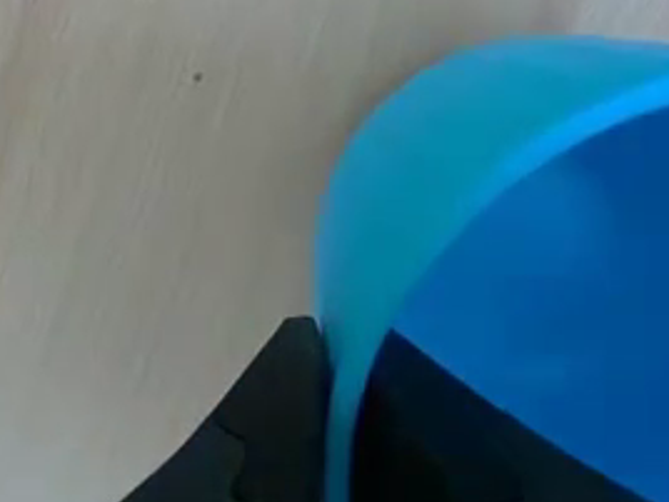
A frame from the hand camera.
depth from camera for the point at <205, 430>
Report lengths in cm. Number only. 7.3
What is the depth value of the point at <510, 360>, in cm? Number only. 16.1
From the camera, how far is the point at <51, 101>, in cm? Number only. 15.3
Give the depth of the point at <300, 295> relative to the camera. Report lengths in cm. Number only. 17.7
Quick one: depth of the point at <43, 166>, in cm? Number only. 15.7
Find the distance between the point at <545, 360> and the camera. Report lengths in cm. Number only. 16.2
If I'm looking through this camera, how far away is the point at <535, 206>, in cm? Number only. 15.5
